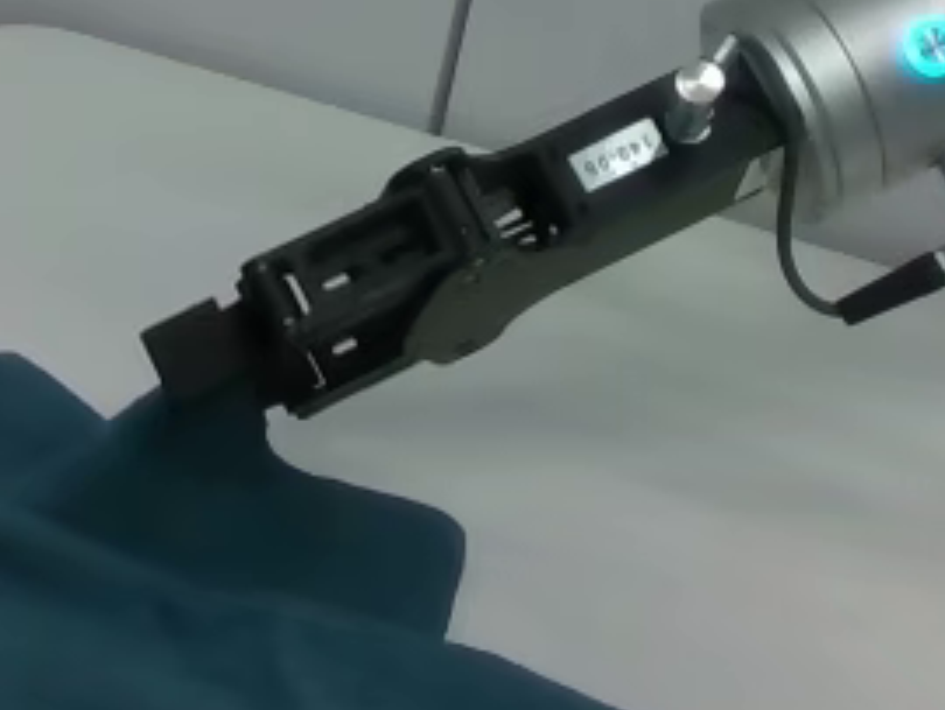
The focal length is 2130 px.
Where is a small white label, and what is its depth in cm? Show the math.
Location: (631, 145)
Opposite edges: (580, 174), (658, 135)
Span in pixels = √((658 - 580)² + (174 - 135)²) = 87 px
True span ≈ 2.1 cm
Depth = focal length × true span / span in pixels = 2130 × 2.1 / 87 = 51.4 cm
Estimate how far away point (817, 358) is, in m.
0.69
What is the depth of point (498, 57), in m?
0.84
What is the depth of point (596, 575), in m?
0.51
